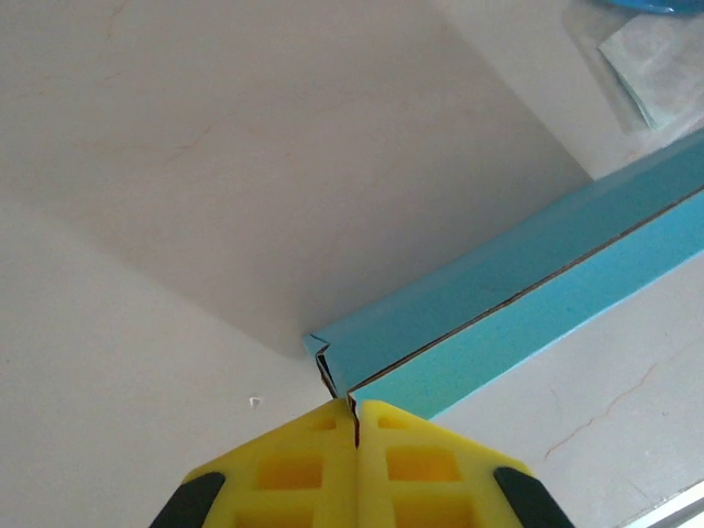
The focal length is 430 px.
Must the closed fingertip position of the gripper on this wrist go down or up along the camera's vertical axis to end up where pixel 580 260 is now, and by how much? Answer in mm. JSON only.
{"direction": "up", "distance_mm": 36}

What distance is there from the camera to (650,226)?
0.116 metres

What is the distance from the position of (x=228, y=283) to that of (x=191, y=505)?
0.174 m

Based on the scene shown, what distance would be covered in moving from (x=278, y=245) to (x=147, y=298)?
0.070 metres

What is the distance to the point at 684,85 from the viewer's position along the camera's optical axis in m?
0.271

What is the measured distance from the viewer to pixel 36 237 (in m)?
0.205

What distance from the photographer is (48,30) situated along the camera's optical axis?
206 mm

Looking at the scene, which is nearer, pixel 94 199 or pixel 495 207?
pixel 94 199

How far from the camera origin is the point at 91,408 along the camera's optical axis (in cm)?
21.0

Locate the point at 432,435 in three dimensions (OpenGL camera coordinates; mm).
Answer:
(14, -29, -74)

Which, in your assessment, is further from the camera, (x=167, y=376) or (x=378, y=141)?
(x=378, y=141)

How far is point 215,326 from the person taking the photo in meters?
0.221

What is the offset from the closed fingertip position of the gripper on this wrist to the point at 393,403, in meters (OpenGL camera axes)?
(0.007, 0.004, -0.001)

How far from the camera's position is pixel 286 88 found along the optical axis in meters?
0.228

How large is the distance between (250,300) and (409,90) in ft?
0.475

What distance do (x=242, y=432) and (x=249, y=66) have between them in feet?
0.626

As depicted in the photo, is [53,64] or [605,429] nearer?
[53,64]

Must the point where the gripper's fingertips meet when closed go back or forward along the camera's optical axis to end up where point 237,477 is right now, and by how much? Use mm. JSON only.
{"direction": "back", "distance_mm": 32}

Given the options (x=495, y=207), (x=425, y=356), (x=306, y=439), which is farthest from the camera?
(x=495, y=207)

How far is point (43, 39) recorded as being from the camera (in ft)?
0.676

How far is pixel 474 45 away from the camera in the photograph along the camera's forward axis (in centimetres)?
24.9

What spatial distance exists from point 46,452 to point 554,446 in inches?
10.85

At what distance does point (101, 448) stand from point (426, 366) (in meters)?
0.192

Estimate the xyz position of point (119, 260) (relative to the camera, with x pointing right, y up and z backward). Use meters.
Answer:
(-0.115, 0.002, -0.212)

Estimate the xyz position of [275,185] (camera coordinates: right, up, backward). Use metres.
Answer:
(-0.040, 0.041, -0.227)

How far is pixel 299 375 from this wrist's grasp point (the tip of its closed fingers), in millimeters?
141

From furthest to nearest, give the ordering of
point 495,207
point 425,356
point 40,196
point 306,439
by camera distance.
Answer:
point 495,207
point 40,196
point 425,356
point 306,439
